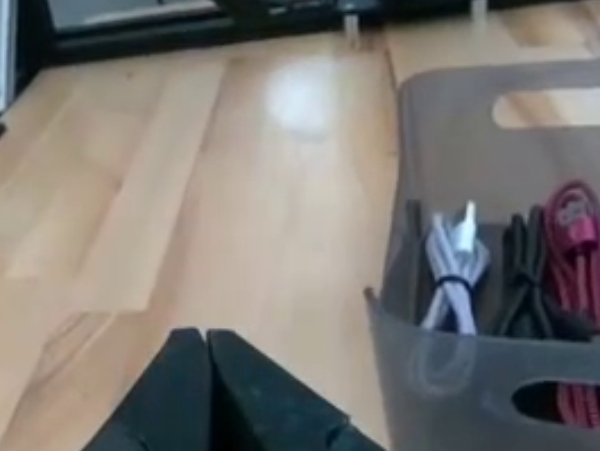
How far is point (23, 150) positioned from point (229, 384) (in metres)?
0.521

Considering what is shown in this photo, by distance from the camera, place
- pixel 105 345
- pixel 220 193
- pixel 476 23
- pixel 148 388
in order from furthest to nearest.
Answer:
pixel 476 23 > pixel 220 193 > pixel 105 345 > pixel 148 388

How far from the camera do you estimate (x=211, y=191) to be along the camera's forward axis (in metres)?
0.466

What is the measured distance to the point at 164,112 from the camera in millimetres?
593

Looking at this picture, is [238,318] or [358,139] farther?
[358,139]

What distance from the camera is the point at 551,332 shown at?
290mm

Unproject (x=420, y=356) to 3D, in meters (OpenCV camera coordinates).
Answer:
(0.032, 0.036, 0.214)

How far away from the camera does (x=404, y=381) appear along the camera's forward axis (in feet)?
0.737

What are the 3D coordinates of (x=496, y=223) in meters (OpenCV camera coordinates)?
(0.092, -0.001, 0.384)

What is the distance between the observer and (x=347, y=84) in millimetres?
598

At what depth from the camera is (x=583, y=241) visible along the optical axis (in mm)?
339

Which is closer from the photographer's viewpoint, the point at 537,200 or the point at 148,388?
the point at 148,388

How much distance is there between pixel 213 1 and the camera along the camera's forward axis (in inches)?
27.76

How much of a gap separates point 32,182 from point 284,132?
183mm

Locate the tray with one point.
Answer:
(598, 309)

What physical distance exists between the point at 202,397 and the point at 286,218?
34.7 centimetres

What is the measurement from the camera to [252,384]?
8.6cm
